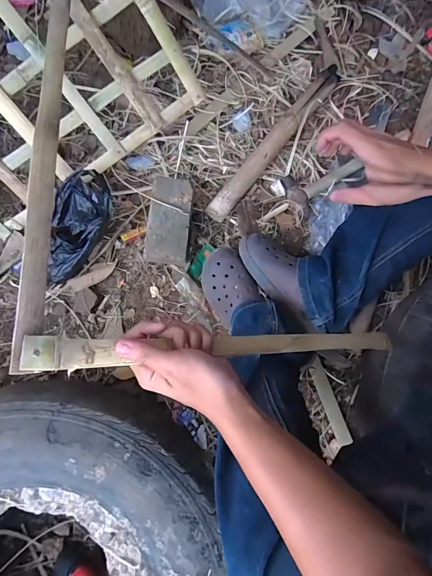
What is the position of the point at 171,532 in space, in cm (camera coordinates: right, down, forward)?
(-5.5, 30.2, 44.1)

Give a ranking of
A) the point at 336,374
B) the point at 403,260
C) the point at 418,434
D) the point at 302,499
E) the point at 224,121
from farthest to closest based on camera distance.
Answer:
1. the point at 224,121
2. the point at 336,374
3. the point at 403,260
4. the point at 418,434
5. the point at 302,499

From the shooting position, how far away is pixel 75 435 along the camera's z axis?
459 mm

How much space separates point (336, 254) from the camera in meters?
0.620

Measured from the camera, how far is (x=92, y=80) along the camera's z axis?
78.8 cm

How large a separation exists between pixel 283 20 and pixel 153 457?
99.2 cm

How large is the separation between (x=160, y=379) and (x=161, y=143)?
0.608 metres

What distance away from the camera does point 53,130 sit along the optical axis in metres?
0.329

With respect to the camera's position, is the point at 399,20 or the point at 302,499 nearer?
the point at 302,499

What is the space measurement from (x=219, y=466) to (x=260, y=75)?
2.587 feet

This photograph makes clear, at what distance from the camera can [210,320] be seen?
2.283 feet

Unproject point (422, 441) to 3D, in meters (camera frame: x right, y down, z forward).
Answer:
(0.235, 0.172, 0.400)

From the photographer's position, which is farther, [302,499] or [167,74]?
[167,74]

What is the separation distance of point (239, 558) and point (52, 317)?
54.5 cm

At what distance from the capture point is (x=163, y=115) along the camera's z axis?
26.90 inches

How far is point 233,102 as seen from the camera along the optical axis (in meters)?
0.764

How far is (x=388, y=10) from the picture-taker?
0.829 m

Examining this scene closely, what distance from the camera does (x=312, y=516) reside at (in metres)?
0.269

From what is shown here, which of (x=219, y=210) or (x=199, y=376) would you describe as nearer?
(x=199, y=376)

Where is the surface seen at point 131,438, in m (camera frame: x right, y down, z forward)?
(-0.113, 0.197, 0.466)

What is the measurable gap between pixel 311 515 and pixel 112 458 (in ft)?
0.924

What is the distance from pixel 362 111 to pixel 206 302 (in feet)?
1.917

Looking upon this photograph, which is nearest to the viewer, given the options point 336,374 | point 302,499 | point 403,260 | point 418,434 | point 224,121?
point 302,499
